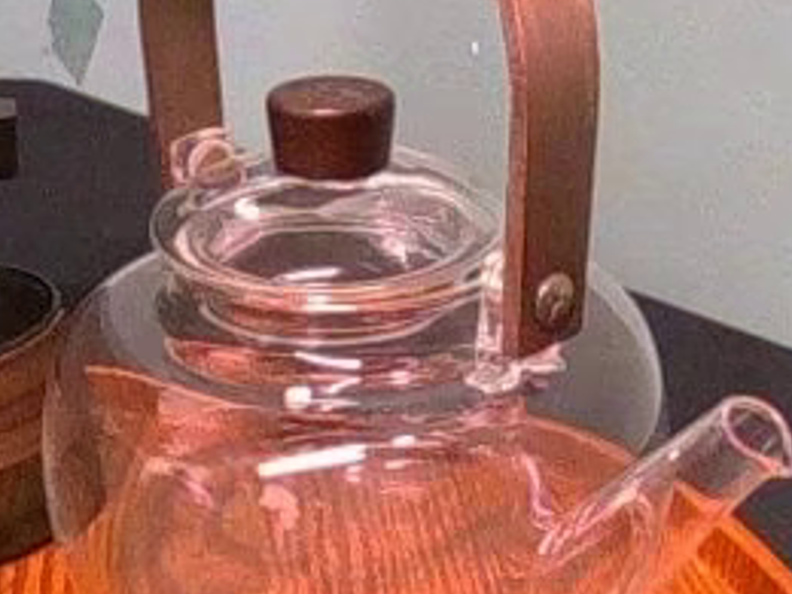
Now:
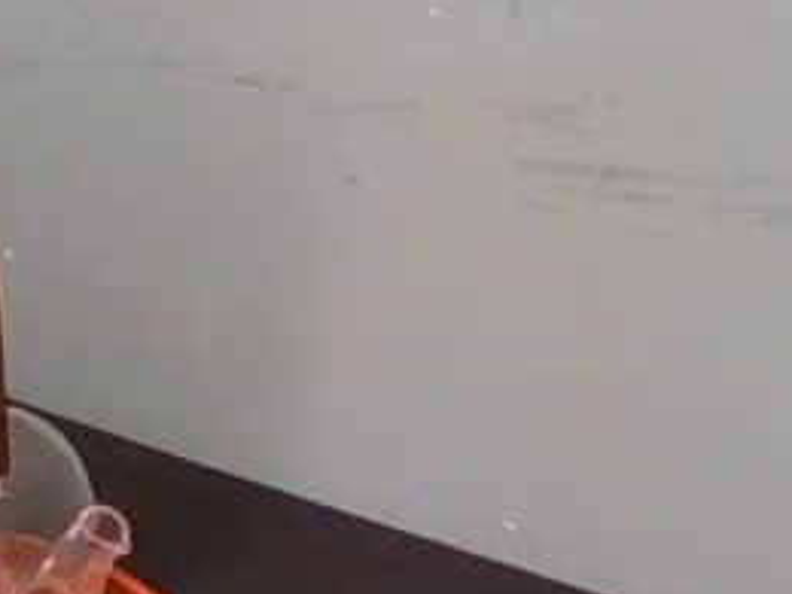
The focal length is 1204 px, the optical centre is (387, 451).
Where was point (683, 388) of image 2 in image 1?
out of view
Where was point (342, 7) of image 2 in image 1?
out of view
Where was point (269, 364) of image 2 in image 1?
out of view
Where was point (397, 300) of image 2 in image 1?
out of view
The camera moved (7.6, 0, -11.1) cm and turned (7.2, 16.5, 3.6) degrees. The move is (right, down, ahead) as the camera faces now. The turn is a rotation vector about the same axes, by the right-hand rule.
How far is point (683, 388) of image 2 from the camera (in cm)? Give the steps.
In image 1: out of view, so can't triangulate
Depth by eye ≈ 43.2 cm
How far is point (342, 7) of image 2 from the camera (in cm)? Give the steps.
In image 1: out of view, so can't triangulate
Depth by eye ≈ 46.3 cm
